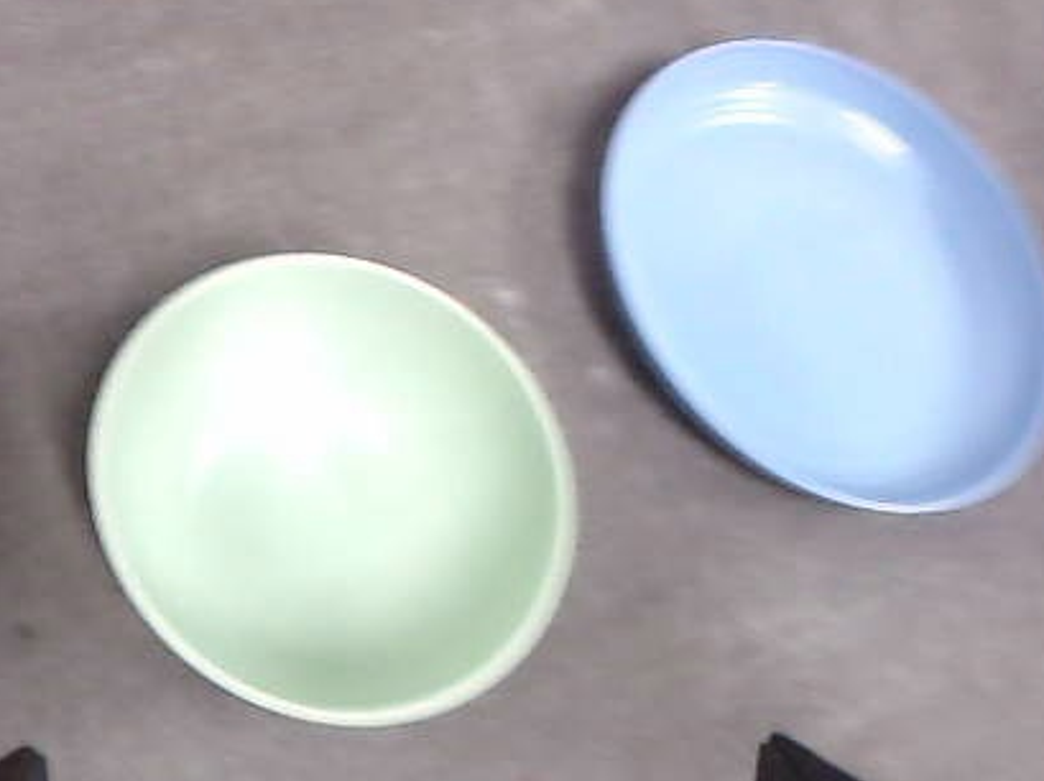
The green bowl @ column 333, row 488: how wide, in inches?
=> The width of the green bowl @ column 333, row 488 is 5.4 in.
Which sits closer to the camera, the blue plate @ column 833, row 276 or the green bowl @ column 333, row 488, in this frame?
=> In the comparison between the blue plate @ column 833, row 276 and the green bowl @ column 333, row 488, the closer to the camera is the green bowl.
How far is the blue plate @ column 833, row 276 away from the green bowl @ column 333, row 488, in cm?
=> Between the blue plate @ column 833, row 276 and the green bowl @ column 333, row 488, the distance is 23.7 cm.
